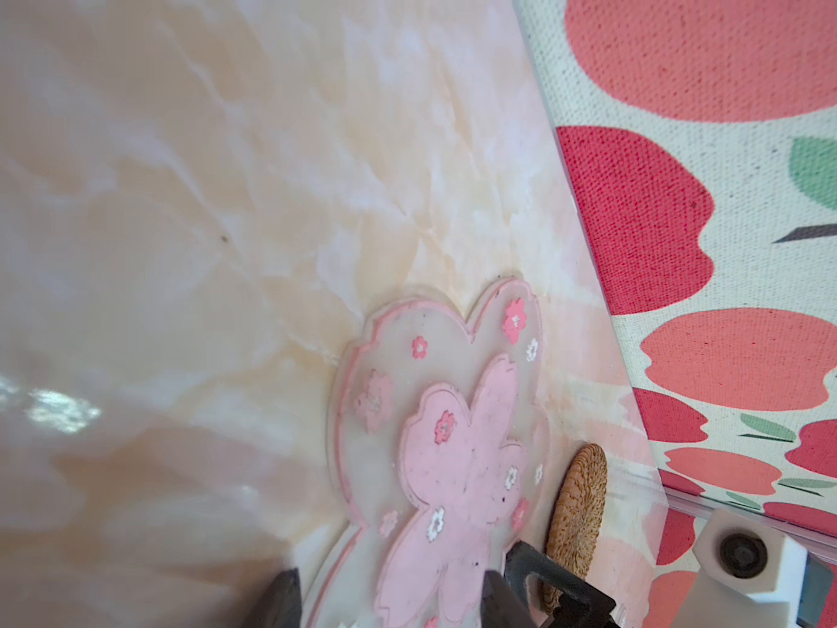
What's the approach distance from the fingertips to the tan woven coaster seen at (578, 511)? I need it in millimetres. ~130 millimeters
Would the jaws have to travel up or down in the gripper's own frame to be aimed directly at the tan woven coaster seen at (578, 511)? down
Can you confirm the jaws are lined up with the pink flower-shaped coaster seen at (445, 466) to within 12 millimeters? nope
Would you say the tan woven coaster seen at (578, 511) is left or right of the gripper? right
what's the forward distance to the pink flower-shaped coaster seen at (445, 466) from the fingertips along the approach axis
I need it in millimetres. ~49 millimeters
